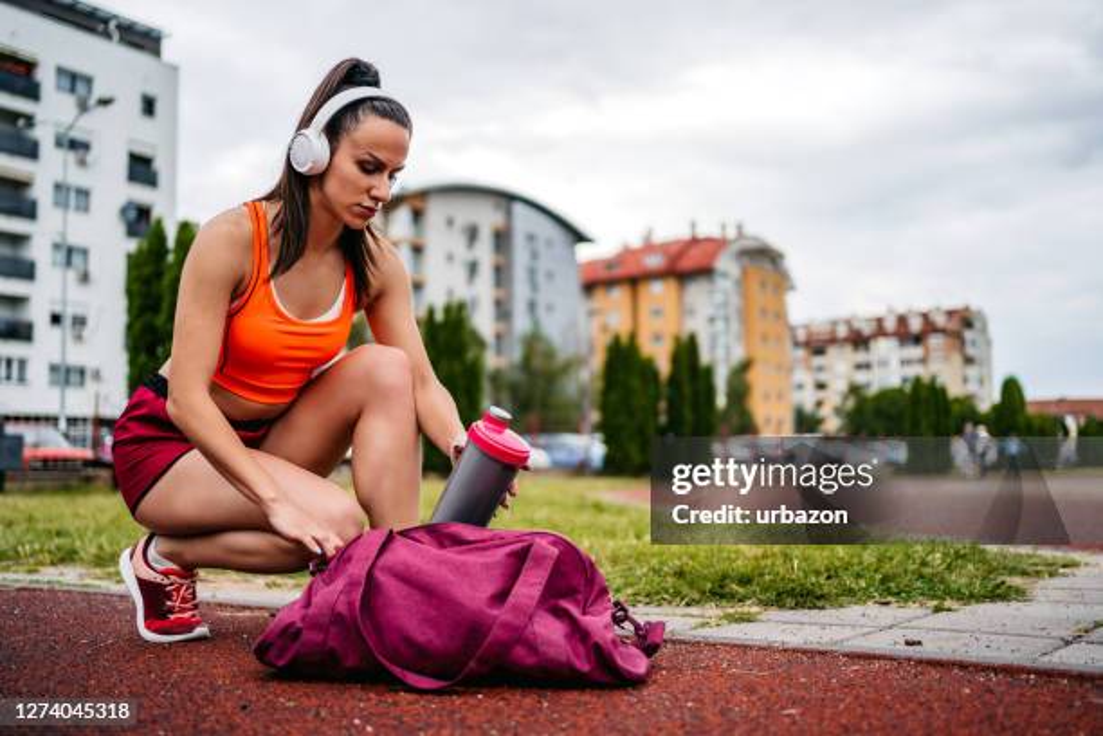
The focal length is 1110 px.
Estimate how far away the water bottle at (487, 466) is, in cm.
316.6
